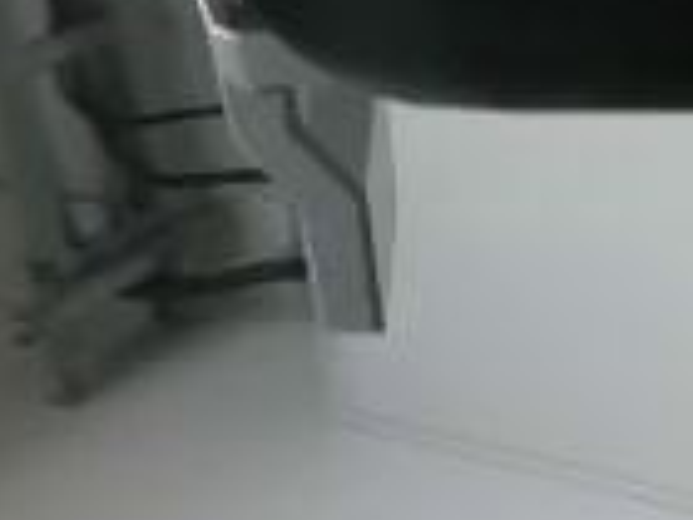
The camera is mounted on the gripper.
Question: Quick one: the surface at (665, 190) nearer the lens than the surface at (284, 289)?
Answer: yes

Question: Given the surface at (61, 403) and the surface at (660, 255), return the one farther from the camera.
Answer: the surface at (61, 403)

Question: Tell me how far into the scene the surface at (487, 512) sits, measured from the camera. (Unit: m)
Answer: approximately 1.87 meters

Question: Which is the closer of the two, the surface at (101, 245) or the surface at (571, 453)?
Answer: the surface at (571, 453)

